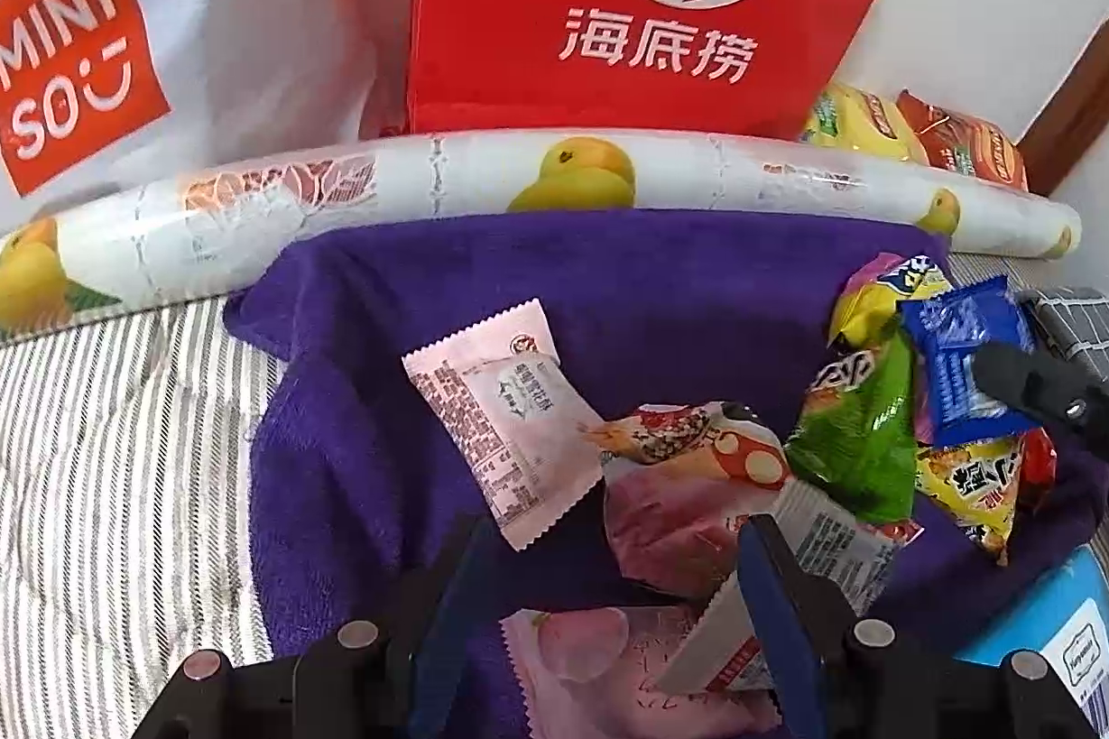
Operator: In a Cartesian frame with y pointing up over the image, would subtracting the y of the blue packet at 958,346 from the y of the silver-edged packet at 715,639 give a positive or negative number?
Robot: Negative
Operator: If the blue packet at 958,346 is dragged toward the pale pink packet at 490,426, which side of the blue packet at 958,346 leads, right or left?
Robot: Left
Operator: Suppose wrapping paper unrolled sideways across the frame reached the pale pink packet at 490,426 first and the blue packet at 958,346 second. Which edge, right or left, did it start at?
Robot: Left
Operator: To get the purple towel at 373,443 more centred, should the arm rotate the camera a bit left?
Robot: Yes
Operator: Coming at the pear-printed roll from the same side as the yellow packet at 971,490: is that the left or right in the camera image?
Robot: Right
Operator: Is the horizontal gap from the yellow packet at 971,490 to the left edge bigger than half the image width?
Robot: Yes
